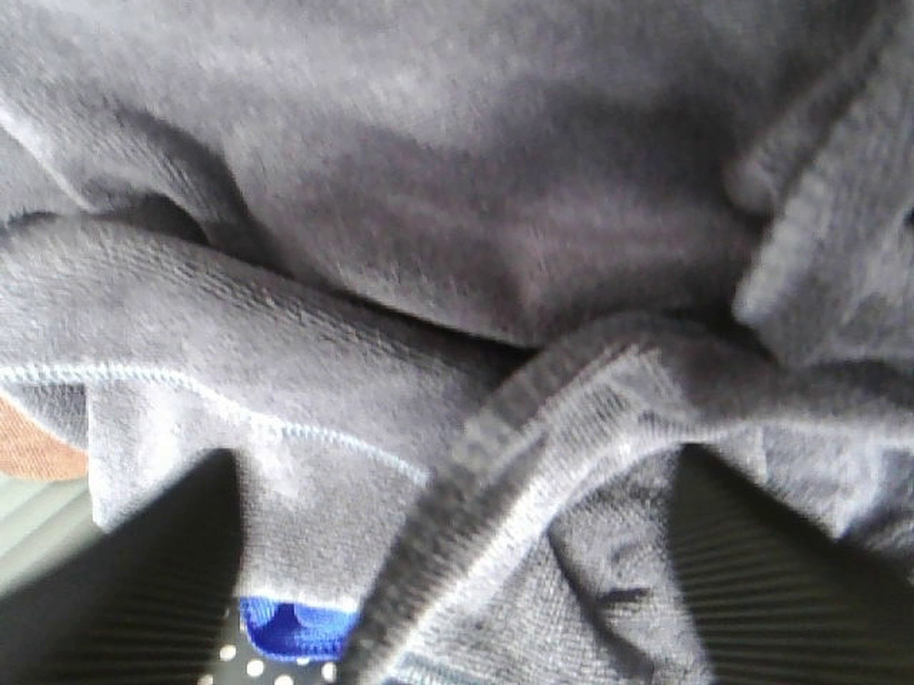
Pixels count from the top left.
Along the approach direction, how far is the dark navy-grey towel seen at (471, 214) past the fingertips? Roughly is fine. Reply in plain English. In the gripper's forward direction, the gap from the tips to the dark navy-grey towel seen at (471, 214) measures 0.04m.
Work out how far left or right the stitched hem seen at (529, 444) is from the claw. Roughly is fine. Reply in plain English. Centering the tool tip on the stitched hem seen at (529, 444) calls for a sideways translation of 0.01m to the right.
